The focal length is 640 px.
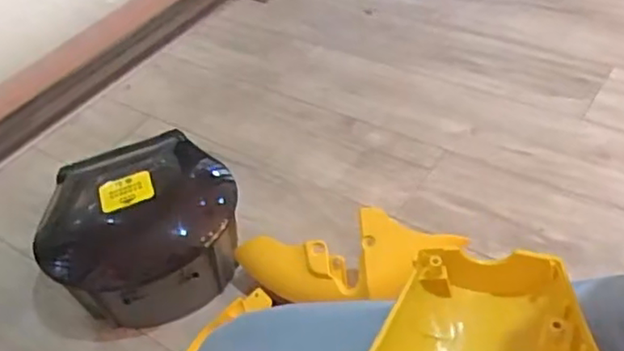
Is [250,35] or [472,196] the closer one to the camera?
[472,196]

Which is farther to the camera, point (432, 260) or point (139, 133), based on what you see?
point (139, 133)

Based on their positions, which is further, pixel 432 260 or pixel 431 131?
pixel 431 131

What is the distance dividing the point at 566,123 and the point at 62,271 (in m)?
0.945

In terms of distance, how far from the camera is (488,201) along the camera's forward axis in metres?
1.115

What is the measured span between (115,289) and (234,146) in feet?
1.451

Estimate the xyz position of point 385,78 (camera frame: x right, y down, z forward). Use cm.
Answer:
(15.8, -20.8, 138.9)

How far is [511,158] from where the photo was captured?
1.186 meters

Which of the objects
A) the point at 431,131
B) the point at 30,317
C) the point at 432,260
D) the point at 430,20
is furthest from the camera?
the point at 430,20

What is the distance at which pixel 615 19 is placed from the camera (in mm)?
1523

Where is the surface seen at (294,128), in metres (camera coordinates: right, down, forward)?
(-0.035, -0.093, 1.294)

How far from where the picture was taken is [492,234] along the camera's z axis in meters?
1.070

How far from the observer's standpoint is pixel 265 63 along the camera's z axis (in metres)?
1.481

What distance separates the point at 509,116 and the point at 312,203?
0.445 meters

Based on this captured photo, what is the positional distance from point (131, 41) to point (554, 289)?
4.484 ft

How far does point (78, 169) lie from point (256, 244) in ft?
1.061

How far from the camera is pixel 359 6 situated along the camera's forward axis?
1.631 metres

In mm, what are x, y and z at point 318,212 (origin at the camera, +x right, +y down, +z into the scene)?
(11, 65, 1139)

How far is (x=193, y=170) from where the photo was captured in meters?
1.031

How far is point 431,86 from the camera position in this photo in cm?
136.4

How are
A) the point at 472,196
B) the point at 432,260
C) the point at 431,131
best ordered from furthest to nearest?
the point at 431,131
the point at 472,196
the point at 432,260

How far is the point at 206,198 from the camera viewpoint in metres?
1.018

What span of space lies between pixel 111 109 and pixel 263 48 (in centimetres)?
38.5
